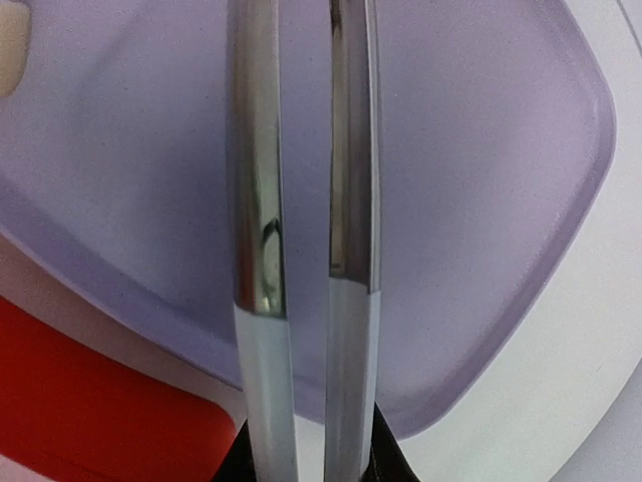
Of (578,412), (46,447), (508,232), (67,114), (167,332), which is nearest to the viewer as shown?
(46,447)

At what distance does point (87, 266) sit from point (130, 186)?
3.0cm

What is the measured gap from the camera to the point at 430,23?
107mm

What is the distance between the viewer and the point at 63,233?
3.67 inches

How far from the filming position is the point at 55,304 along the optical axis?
0.101m

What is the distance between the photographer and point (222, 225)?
10.8 cm

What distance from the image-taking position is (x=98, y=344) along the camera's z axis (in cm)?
10.9

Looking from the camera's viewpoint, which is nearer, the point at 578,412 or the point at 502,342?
the point at 502,342

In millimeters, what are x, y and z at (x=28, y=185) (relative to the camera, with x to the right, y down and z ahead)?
(-95, -19, 86)

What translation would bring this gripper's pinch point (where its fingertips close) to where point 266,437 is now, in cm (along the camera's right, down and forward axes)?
(-0.9, -1.1, -2.9)

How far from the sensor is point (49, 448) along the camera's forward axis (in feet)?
0.203

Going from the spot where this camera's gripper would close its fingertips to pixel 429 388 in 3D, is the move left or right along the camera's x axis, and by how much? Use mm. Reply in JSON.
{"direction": "right", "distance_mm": 59}

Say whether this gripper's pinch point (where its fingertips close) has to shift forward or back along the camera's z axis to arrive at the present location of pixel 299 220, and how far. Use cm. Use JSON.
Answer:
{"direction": "forward", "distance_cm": 2.2}

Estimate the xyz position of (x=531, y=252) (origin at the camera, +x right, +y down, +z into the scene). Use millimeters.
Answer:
(110, 5, 151)

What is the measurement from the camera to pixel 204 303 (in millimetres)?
114

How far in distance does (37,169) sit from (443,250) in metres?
0.154

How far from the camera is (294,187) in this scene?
112 mm

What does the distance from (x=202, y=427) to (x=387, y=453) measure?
0.257 ft

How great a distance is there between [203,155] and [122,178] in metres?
0.027

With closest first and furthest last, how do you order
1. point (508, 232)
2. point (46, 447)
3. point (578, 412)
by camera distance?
point (46, 447), point (508, 232), point (578, 412)

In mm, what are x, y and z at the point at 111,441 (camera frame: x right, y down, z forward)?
(-60, 59, 79)

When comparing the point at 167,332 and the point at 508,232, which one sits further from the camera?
the point at 508,232

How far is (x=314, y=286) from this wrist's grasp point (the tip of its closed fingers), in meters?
0.047

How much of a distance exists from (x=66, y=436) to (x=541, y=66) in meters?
0.232

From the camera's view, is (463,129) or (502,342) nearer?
(463,129)

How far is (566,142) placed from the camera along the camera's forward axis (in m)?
0.141

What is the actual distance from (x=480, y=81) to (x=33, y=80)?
16.5cm
